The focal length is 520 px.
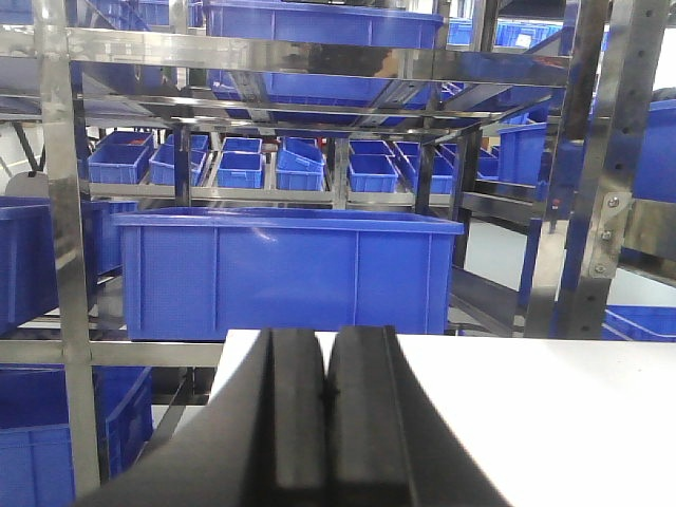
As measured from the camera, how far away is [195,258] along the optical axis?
68.8 centimetres

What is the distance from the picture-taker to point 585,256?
757 mm

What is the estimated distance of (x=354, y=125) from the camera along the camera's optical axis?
1173mm

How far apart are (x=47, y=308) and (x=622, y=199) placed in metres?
0.85

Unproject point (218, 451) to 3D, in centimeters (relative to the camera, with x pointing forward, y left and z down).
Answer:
(7.2, 1.5, 3.0)

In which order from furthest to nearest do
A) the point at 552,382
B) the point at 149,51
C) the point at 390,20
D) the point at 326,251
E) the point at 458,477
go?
the point at 390,20
the point at 326,251
the point at 149,51
the point at 552,382
the point at 458,477

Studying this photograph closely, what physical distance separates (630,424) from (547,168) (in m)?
0.33

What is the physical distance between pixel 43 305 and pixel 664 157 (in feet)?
3.14

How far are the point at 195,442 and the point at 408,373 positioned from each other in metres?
0.04

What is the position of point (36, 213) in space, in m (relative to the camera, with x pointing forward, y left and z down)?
(0.747, 0.409, -0.024)

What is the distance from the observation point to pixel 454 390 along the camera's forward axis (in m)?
0.54

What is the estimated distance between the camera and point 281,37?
1.00m

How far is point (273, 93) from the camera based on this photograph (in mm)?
1033

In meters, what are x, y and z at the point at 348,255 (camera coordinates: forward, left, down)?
(0.701, -0.031, 0.032)

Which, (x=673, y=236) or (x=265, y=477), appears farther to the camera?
(x=673, y=236)

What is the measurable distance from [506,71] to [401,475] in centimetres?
66.2

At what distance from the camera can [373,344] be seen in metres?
0.10

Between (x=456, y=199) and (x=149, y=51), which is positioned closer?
(x=149, y=51)

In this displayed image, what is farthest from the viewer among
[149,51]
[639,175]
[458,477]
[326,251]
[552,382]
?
[639,175]

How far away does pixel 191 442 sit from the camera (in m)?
0.07

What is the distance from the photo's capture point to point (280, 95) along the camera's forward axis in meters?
1.04

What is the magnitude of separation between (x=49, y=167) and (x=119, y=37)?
184 millimetres

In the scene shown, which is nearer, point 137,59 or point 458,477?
point 458,477
